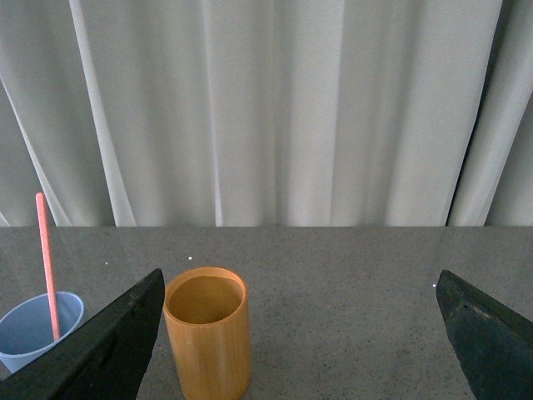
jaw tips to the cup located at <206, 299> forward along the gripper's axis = 7.4 in.
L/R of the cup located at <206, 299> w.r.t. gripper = Left.
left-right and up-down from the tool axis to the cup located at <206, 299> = Left by 2.9 in, down by 8.0 in.
